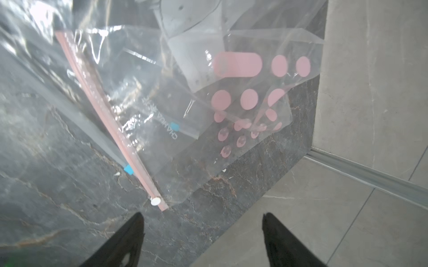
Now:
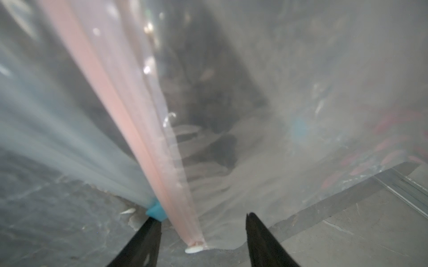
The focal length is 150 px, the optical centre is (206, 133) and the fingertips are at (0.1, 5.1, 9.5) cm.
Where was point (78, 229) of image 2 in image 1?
[97, 184]
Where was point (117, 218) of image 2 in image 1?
[112, 178]
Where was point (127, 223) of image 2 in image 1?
[117, 182]
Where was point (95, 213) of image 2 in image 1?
[104, 174]
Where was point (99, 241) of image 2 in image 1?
[105, 194]
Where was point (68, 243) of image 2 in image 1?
[93, 193]
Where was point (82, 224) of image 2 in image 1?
[99, 181]
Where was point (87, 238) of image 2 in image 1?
[101, 191]
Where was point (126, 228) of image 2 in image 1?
[117, 185]
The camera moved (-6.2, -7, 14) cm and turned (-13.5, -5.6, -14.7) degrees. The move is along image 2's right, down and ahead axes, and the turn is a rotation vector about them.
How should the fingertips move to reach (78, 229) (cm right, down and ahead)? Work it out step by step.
In image 1: (97, 184)
Lens distortion: small
Corrected for the turn = (97, 184) rotated by (13.5, 5.6, 14.7) degrees = (116, 121)
Parallax in y = 121 - 229 = -108 px
Pixels from centre = 121 - 133 = -12 px
Depth = (focal length · move down - pixels from centre · move ahead) / parallax = (150 · (-7) - (-12) · 14) / (-108) = (-1050 - (-168)) / (-108) = -882 / (-108) = 8.2 cm
Right of the camera ≈ -7.0 cm
Down from the camera ≈ 4.9 cm
From the fingertips = (right, down, depth) - fingertips = (-7.0, 4.9, 8.2) - (0.1, 5.1, 9.5) = (-7.1, -0.2, -1.3) cm
Would the fingertips close on that exact spot? no
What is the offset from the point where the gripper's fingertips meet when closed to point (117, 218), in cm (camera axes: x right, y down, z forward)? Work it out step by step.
In image 1: (112, 178)
Lens distortion: small
Corrected for the turn = (112, 178) rotated by (13.5, 5.6, 14.7) degrees = (130, 119)
Parallax in y = 119 - 218 = -99 px
Pixels from centre = 119 - 133 = -14 px
Depth = (focal length · move down - pixels from centre · move ahead) / parallax = (150 · (-7) - (-14) · 14) / (-99) = (-1050 - (-196)) / (-99) = -854 / (-99) = 8.6 cm
Right of the camera ≈ -5.1 cm
Down from the camera ≈ 4.6 cm
From the fingertips = (right, down, depth) - fingertips = (-5.1, 4.6, 8.6) - (0.1, 5.1, 9.5) = (-5.2, -0.5, -0.9) cm
Would the fingertips close on that exact spot? no
